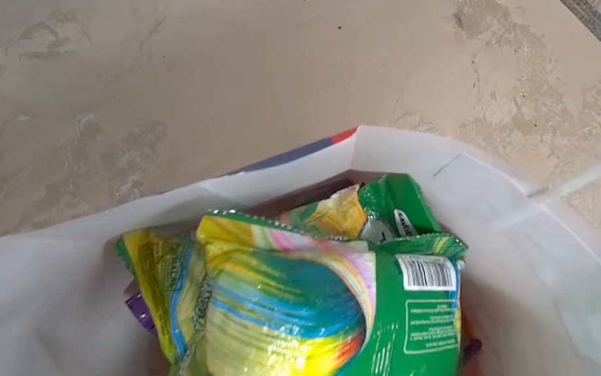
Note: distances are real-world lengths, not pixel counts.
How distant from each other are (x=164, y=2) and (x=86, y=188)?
0.191 meters

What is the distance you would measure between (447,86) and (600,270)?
1.191 ft

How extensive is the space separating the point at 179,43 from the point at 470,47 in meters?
0.313

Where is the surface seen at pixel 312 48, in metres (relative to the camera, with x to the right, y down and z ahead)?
(0.017, -0.139, 0.479)

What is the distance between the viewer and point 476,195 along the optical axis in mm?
174

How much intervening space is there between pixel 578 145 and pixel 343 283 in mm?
421

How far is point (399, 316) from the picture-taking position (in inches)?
7.25

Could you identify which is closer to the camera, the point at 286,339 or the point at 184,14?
the point at 286,339

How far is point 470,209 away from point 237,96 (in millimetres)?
320

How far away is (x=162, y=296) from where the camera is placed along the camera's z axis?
0.216m

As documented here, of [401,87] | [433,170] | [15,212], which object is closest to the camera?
[433,170]

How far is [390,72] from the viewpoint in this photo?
0.474 m

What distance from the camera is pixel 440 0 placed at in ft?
1.661

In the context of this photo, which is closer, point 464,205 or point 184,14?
point 464,205

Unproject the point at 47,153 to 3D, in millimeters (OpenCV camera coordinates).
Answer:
(-207, -27, 440)

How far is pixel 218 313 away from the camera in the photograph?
0.166 m

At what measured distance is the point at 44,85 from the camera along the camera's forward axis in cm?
46.0

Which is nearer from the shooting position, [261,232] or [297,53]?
[261,232]

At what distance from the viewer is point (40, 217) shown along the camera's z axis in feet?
1.386

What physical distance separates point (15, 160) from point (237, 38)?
0.706ft

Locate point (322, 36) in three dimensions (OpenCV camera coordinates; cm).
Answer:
(2.8, -15.3, 48.5)

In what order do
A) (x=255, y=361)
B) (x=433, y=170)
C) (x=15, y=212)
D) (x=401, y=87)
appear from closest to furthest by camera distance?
(x=255, y=361) → (x=433, y=170) → (x=15, y=212) → (x=401, y=87)

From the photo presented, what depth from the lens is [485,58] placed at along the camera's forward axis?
48.4 cm
